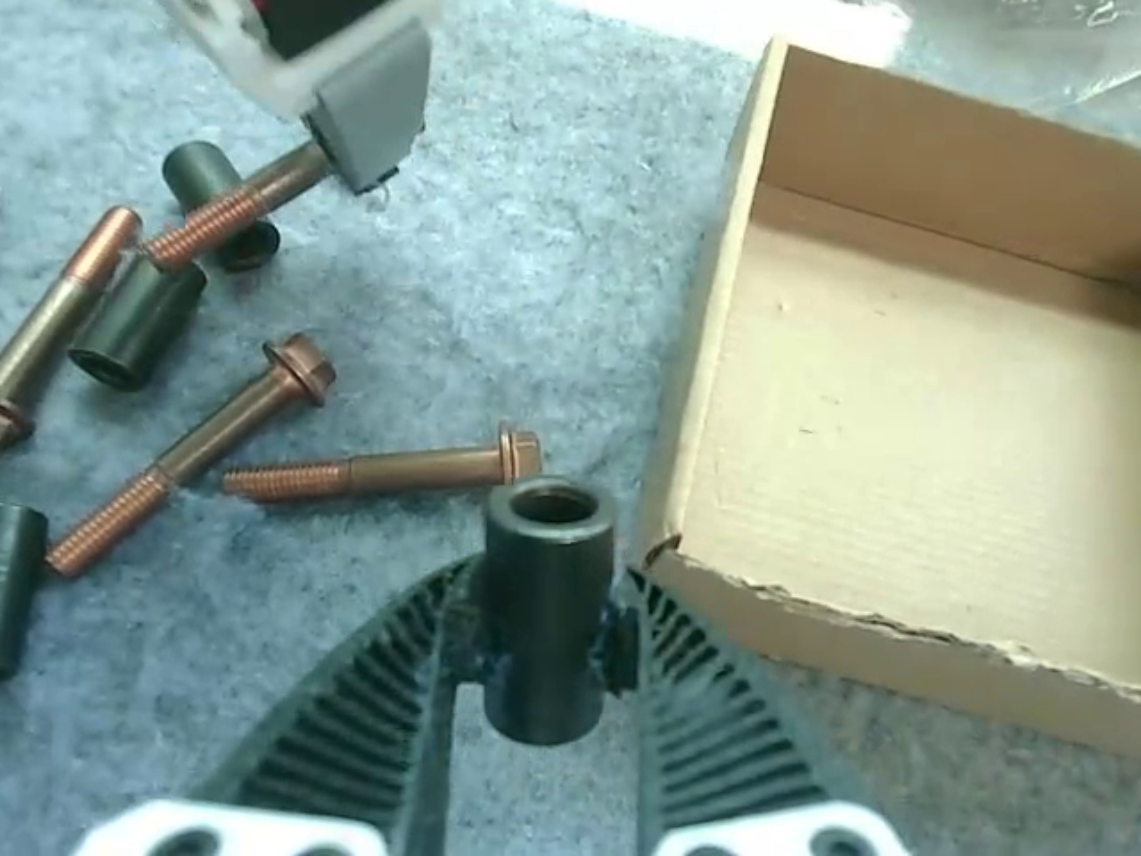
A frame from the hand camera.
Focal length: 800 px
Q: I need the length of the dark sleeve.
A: 39 mm.
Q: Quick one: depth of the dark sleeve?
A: 106 mm.
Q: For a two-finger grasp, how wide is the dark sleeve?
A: 19 mm.
